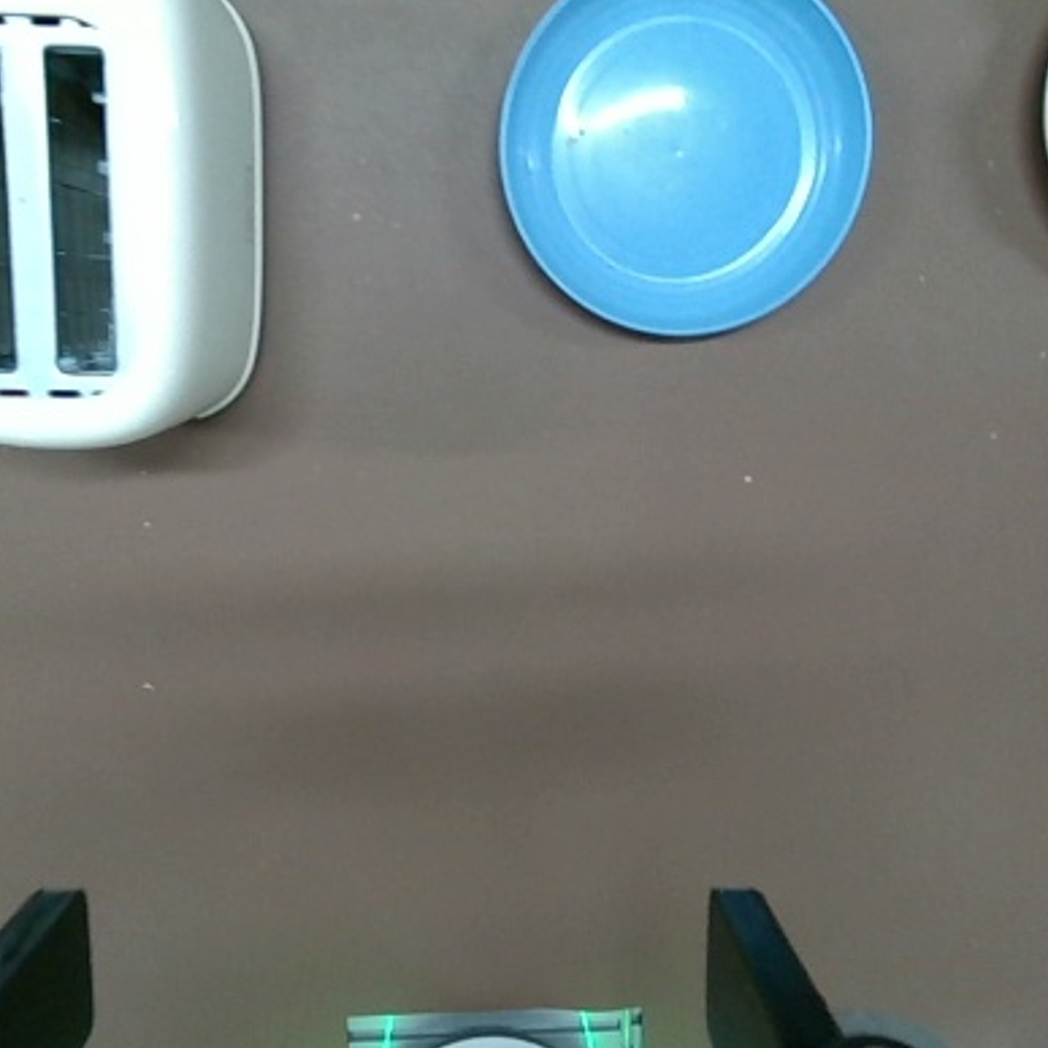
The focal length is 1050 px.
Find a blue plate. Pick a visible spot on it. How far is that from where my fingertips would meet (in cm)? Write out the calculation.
Where the fingertips would meet: pixel (404, 911), depth ≈ 16.4 cm
Blue plate: pixel (686, 109), depth ≈ 56.7 cm
Forward = object depth - fingertip depth = 56.7 - 16.4 = 40.3 cm
Right of the fingertips ≈ 12.8 cm
Down from the fingertips ≈ -28.2 cm
Distance = sqrt(forward^2 + right^2 + down^2) = sqrt(40.3^2 + 12.8^2 + (-28.2)^2) = 50.8 cm
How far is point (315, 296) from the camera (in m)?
0.593
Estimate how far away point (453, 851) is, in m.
0.670
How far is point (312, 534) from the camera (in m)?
0.623
